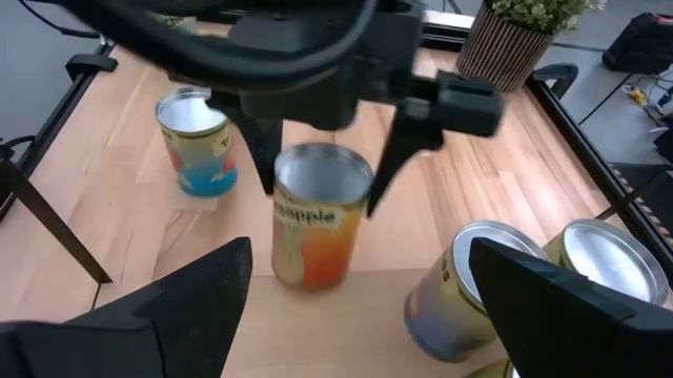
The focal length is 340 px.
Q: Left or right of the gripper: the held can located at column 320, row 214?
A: left
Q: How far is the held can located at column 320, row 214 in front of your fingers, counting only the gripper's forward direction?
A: about 0.105 metres
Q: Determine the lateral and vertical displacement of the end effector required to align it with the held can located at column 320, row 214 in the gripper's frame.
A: left 0.020 metres / down 0.036 metres
